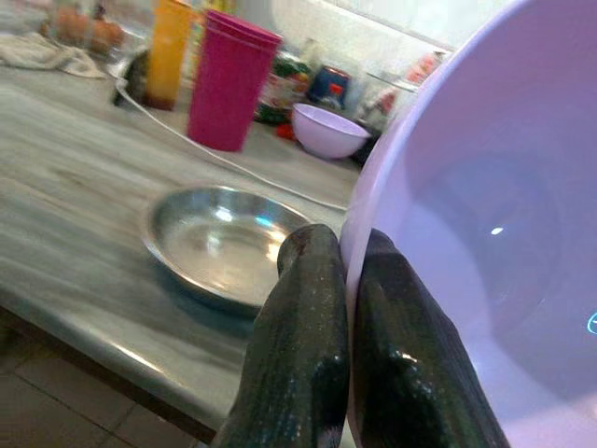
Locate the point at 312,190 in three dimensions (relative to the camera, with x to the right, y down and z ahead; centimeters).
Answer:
(1.6, -3.9, 51.1)

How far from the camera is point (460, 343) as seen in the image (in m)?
0.062

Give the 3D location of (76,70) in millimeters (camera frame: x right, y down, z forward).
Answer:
(-346, -230, 587)

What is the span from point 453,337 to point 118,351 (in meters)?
0.195

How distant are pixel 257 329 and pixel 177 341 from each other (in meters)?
0.181

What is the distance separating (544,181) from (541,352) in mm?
62

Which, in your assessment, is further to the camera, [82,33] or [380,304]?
[82,33]

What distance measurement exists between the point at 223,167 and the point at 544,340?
401 millimetres

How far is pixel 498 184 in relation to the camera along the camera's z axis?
12.8 centimetres

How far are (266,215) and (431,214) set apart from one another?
0.238 meters

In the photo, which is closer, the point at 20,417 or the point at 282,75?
the point at 282,75

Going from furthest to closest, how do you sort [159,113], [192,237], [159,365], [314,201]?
[159,113] → [314,201] → [192,237] → [159,365]

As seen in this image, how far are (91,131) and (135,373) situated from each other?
13.13 inches

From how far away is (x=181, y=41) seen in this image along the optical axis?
545mm

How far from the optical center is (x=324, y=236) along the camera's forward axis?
0.080 meters

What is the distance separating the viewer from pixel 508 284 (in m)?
0.138

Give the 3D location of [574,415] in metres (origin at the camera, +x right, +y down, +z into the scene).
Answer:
(0.095, 0.068, 0.133)

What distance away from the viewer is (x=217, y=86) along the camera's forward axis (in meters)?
0.482

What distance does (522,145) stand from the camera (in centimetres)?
12.3

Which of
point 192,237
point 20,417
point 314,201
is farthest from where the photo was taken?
point 20,417

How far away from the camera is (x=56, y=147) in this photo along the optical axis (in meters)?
0.374

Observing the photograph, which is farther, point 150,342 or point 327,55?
point 327,55

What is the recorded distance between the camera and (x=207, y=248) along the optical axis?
0.309 meters
